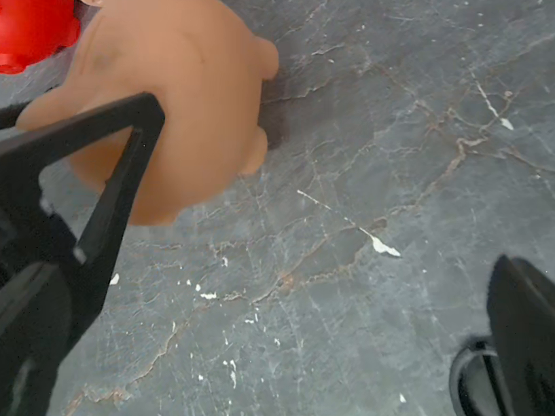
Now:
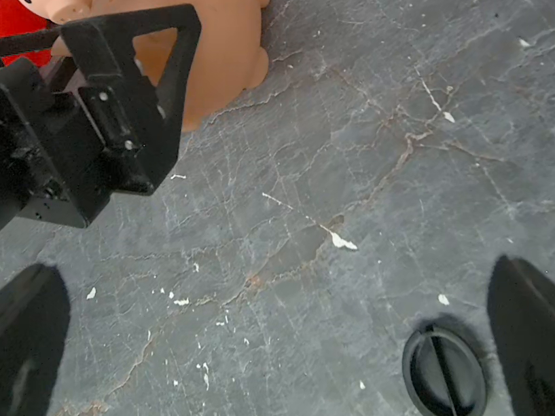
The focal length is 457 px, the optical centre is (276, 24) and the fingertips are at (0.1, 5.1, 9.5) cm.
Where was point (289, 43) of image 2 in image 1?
[330, 36]
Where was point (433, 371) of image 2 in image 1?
[484, 391]
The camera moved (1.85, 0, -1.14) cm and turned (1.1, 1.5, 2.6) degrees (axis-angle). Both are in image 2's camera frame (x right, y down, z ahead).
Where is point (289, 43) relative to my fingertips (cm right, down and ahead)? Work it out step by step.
In image 1: (330, 36)
Lens distortion: small
Without the rotation = (330, 36) rotated by (-1.1, -1.5, -2.6) degrees = (319, 43)
Shift in x = 319 − 289 = 30 px
Pixels from centre = 319 − 276 = 43 px
Depth = (focal length × move right − pixels from centre × move ahead) ÷ shift = (457 × 1.85 − 43 × (-1.14)) ÷ 30 = (845.45 − (-49.02)) ÷ 30 = 894.47 ÷ 30 = 29.8 cm
Right of the camera = (x − centre x) × depth ÷ focal length = (289 − 276) × 29.8 ÷ 457 = 0.8 cm
Down from the camera = (y − centre y) × depth ÷ focal length = (43 − 24) × 29.8 ÷ 457 = 1.2 cm
From the fingertips = (right, down, depth) − fingertips = (0.8, 1.2, 29.8) − (0.1, 5.1, 9.5) = (0.7, -3.9, 20.3) cm
Between the fingers? no
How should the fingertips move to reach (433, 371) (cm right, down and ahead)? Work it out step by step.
In image 1: (484, 391)
Lens distortion: small
Without the rotation = (484, 391) rotated by (-1.1, -1.5, -2.6) degrees = (489, 391)
Shift in x = 489 − 433 = 56 px
Pixels from centre = 489 − 276 = 213 px
Depth = (focal length × move right − pixels from centre × move ahead) ÷ shift = (457 × 1.85 − 213 × (-1.14)) ÷ 56 = (845.45 − (-242.82)) ÷ 56 = 1088.27 ÷ 56 = 19.4 cm
Right of the camera ≈ 6.8 cm
Down from the camera ≈ 13.7 cm
From the fingertips = (right, down, depth) − fingertips = (6.8, 13.7, 19.4) − (0.1, 5.1, 9.5) = (6.7, 8.6, 9.9) cm
Between the fingers? no
